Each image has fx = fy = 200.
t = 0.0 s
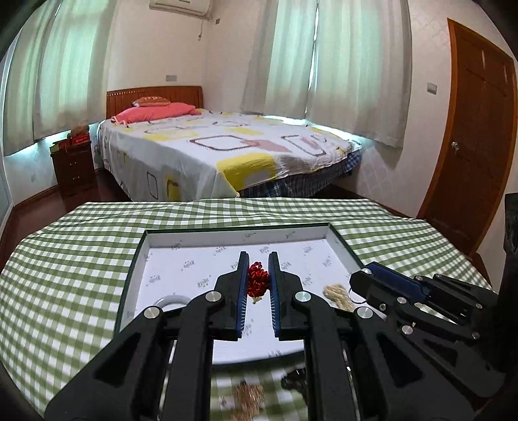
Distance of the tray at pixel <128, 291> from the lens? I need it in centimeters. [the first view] 19.2 cm
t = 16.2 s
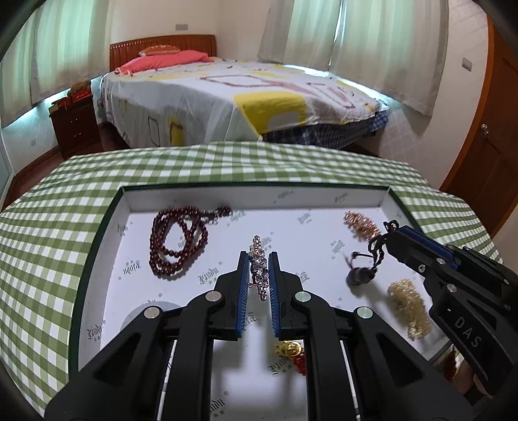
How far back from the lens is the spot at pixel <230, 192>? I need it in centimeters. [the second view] 19.9 cm
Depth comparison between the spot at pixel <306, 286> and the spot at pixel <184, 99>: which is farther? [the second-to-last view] the spot at pixel <184, 99>
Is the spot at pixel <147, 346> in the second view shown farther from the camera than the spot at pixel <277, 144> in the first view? no
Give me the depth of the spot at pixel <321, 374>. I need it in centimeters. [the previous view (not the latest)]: 4.0 cm
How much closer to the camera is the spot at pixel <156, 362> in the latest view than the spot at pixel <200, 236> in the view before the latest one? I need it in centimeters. 26.5 cm
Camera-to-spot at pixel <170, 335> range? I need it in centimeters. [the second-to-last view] 6.3 cm
